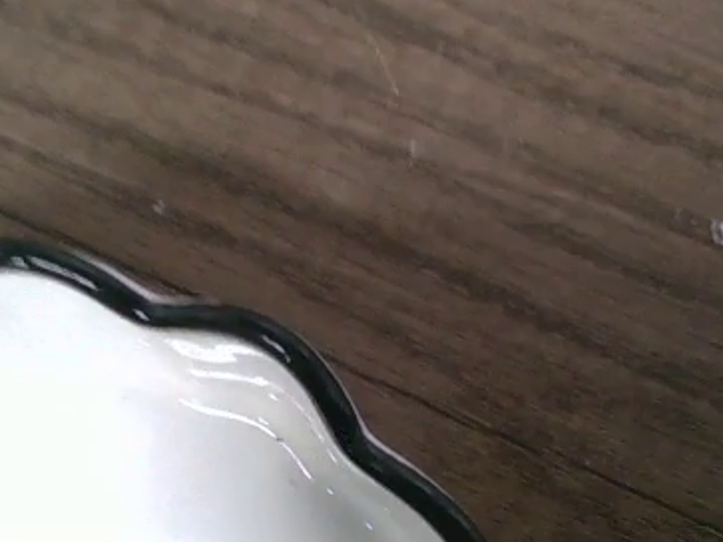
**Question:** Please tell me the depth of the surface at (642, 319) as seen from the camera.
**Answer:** I'd estimate 13 cm.

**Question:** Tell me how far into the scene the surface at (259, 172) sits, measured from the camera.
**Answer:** It's 14 cm away.

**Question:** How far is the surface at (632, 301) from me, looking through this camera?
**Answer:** 13 cm, roughly.

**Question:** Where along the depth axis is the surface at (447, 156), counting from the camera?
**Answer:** Approximately 14 cm.

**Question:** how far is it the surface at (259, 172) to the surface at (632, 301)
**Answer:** About 7 cm, straight-line.

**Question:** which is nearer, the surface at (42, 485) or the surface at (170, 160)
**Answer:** The surface at (42, 485) is the nearer one.

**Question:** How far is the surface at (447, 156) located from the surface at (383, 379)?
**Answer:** Looks like 4 cm.

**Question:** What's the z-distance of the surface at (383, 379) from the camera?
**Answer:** 14 cm.

